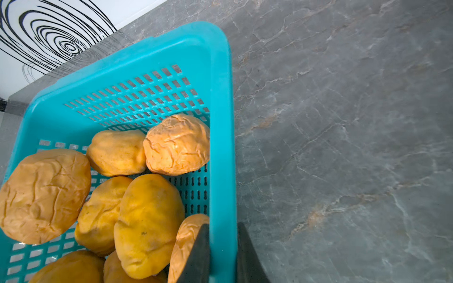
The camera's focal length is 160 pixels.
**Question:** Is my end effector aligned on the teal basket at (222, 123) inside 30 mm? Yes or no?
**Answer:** no

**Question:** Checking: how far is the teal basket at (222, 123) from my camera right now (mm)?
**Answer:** 84 mm

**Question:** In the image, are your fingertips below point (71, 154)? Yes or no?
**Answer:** yes

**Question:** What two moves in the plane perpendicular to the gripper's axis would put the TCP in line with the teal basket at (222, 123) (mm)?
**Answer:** left: 1 mm; up: 58 mm

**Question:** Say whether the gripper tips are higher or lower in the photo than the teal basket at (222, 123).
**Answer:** lower

